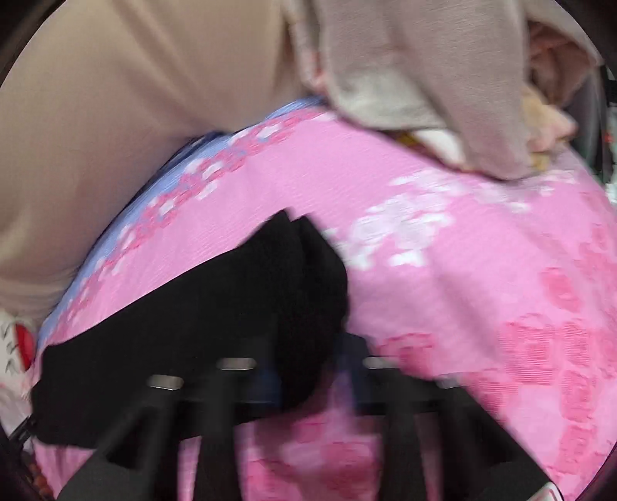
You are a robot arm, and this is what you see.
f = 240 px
From the camera, the crumpled grey-beige blanket at (424, 77) is more distant than the pants at (193, 328) by 3.0 cm.
Along the camera's viewing axis, the surface at (504, 160) is 16.3 cm out.
The depth of the surface at (253, 410) is 6.8 cm.
